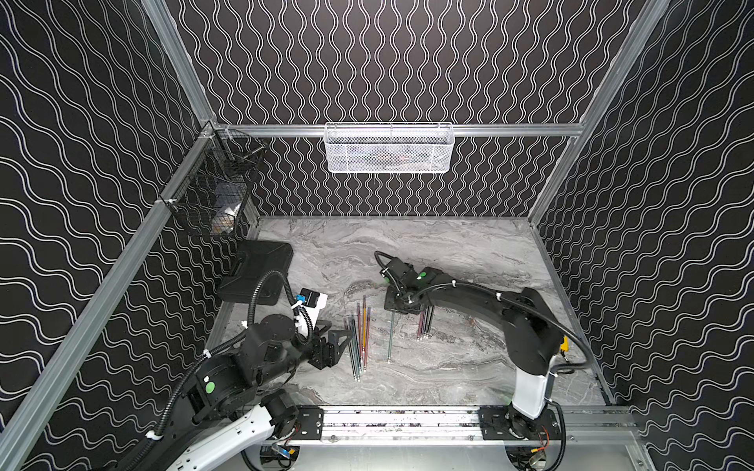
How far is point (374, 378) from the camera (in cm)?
83.6
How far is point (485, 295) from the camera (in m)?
0.56
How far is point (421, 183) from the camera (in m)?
1.15
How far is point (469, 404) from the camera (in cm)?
79.2
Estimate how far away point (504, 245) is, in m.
1.15
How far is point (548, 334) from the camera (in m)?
0.51
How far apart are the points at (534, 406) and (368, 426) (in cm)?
41.0
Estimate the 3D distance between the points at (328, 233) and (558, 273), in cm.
90.1
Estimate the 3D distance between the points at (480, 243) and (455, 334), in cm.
40.6
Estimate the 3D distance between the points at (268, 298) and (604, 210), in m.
1.06
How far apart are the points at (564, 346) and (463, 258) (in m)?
0.42
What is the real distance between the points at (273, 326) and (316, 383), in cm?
43.9
